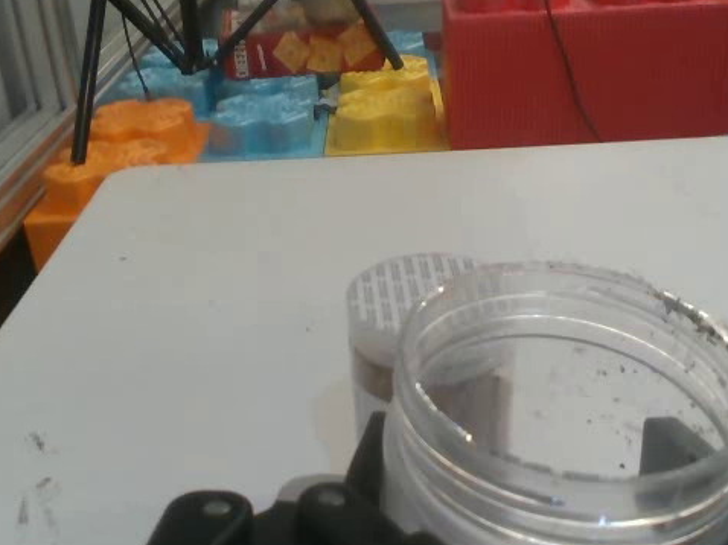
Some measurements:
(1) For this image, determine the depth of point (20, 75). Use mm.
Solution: About 1012 mm
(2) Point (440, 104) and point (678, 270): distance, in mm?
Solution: About 553 mm
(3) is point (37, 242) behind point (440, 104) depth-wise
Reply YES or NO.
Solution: NO
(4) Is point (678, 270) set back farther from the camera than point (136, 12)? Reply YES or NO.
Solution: NO
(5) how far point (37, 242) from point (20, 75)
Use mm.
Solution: About 237 mm
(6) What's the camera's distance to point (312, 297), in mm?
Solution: About 568 mm
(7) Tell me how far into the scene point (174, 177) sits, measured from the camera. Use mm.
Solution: About 738 mm
